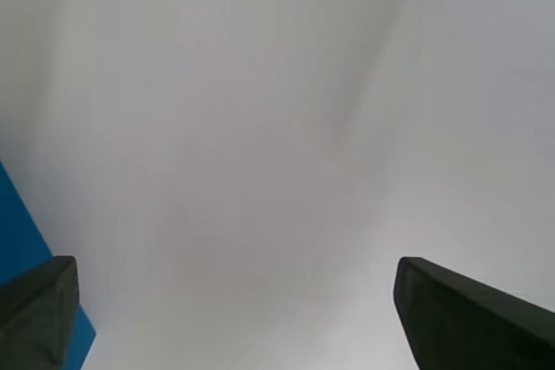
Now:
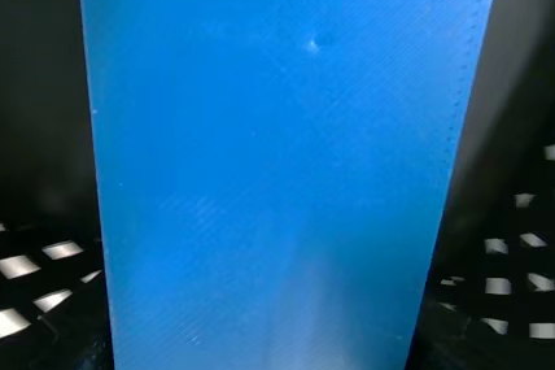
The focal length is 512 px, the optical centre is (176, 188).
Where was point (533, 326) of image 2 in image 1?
out of view
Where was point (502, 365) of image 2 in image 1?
on the gripper
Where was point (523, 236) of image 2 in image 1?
out of view
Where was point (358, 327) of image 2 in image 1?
moved
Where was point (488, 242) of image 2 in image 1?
out of view
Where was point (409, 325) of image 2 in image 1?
on the gripper
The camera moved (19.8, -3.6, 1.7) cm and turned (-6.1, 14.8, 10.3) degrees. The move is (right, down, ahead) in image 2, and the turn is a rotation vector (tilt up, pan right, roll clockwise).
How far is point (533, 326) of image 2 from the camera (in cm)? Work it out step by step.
In image 1: out of view, so can't triangulate
Depth by eye ~ 19.1 cm
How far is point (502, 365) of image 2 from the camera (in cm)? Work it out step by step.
In image 1: it moves with the camera, so can't triangulate
Depth by eye ~ 6.0 cm
